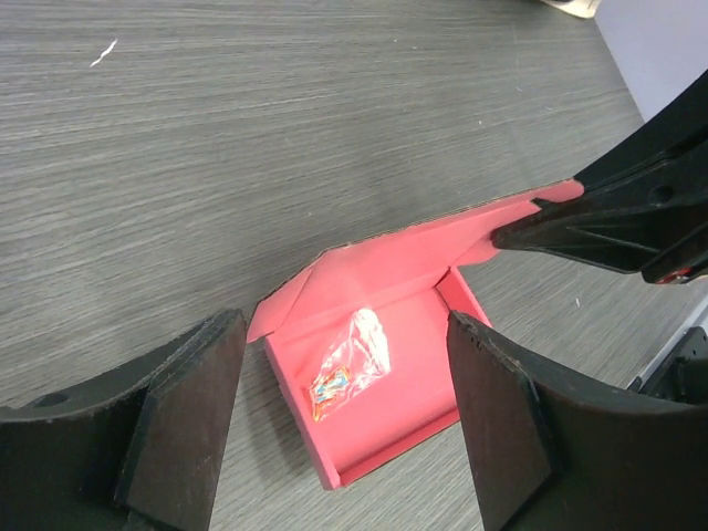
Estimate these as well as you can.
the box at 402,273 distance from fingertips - 9 centimeters.
